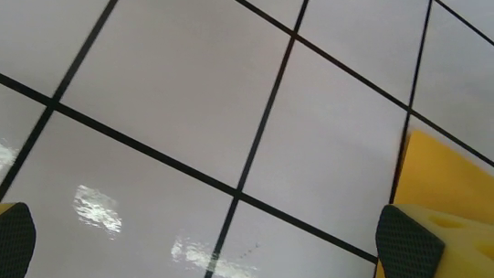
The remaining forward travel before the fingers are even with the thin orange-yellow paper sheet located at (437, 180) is 4.6 in.
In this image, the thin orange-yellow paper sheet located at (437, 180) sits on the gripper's right.
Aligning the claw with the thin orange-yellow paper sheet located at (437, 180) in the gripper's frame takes 6.1 in right and 3.5 in down.
